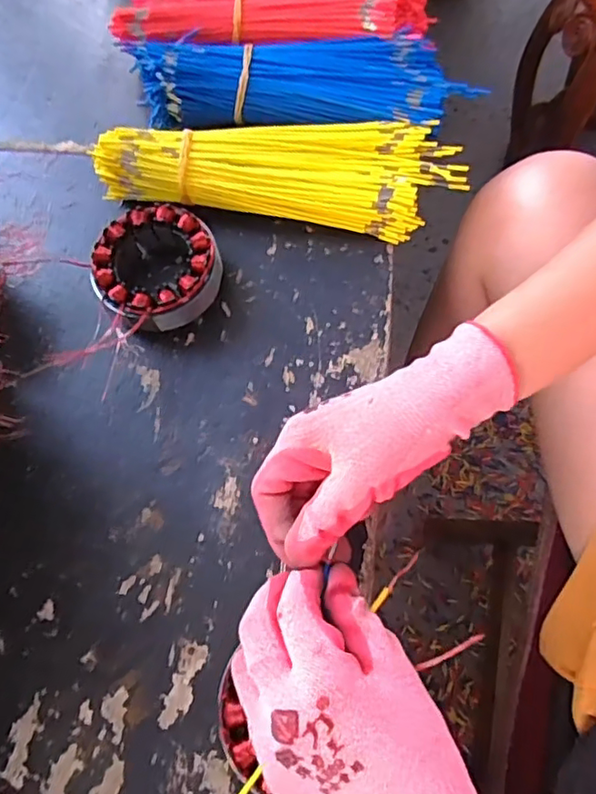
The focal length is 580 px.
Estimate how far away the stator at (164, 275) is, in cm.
42.3
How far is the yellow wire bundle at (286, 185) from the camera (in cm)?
44.5
